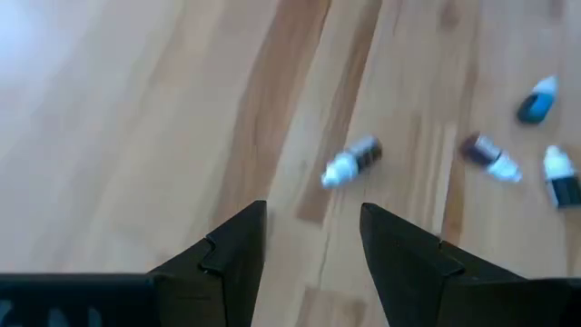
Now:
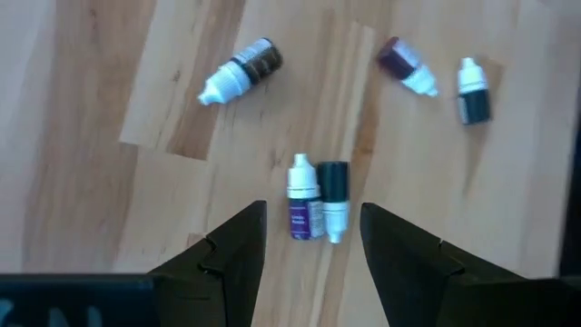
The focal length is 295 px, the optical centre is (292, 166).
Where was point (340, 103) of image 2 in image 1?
[430, 185]
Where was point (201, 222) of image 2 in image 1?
[316, 278]
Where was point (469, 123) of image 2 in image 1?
[561, 207]
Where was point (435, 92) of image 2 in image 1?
[519, 178]
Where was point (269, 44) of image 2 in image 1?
[373, 138]
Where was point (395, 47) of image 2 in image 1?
[477, 140]
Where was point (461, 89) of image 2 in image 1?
[548, 176]
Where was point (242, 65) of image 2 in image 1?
[354, 157]
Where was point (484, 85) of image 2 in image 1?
[572, 172]
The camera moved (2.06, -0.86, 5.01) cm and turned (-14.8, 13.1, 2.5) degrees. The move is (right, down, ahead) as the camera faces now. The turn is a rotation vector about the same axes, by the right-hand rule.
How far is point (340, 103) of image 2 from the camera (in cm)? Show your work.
Match in image 1: (430, 185)
Lens distortion: small
Without the rotation = (430, 185) rotated by (14.8, -13.1, -2.5) degrees = (355, 105)
Disparity in x = 355 − 340 = 15 px
Pixels from centre = 355 − 292 = 63 px
Depth = (focal length × move right − pixels from centre × move ahead) / disparity = (295 × 2.06 − 63 × 5.01) / 15 = (607.7 − 315.63) / 15 = 292.07 / 15 = 19.5 cm
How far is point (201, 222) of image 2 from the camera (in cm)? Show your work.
Match in image 1: (316, 278)
Lens distortion: small
Without the rotation = (316, 278) rotated by (14.8, -13.1, -2.5) degrees = (251, 197)
Disparity in x = 251 − 201 = 50 px
Pixels from centre = 251 − 292 = -41 px
Depth = (focal length × move right − pixels from centre × move ahead) / disparity = (295 × 2.06 − (-41) × 5.01) / 50 = (607.7 − (-205.41)) / 50 = 813.11 / 50 = 16.3 cm
